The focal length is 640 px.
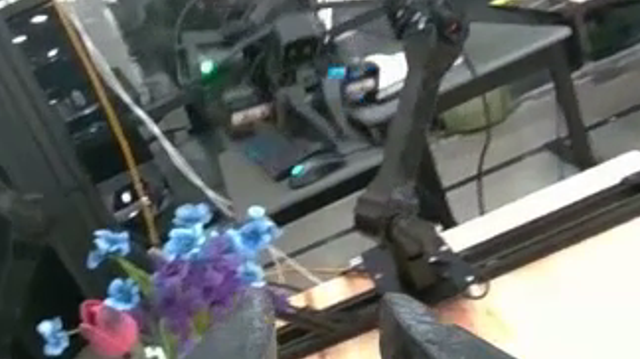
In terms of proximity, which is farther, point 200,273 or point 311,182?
point 311,182

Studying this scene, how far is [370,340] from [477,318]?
147 millimetres

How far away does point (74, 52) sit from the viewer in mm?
3561

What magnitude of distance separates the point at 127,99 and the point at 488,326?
314.9 centimetres

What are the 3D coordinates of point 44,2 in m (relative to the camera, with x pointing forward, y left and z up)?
(3.497, 1.539, 0.987)

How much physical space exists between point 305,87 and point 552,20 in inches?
80.33

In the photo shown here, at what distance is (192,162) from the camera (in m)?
3.682

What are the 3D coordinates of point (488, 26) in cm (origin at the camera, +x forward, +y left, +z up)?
(165.4, -42.1, 38.3)

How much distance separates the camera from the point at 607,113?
346.3 centimetres

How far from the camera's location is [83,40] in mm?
3573

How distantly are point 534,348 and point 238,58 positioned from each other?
1.527 ft

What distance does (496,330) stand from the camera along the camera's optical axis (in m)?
0.788

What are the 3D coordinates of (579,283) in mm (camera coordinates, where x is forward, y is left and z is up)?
(810, -321, -130)

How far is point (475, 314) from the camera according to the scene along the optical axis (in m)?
0.831

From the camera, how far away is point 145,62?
3.668 m

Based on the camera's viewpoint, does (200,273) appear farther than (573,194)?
No

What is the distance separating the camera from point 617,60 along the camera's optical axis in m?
3.913

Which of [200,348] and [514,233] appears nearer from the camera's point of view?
[200,348]

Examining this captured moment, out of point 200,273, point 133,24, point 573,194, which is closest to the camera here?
point 200,273

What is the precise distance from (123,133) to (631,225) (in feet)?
10.401

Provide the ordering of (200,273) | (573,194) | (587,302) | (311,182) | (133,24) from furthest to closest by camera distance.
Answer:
(133,24)
(311,182)
(573,194)
(587,302)
(200,273)

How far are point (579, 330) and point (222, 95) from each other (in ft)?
1.572

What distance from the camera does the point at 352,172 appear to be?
51.38 inches
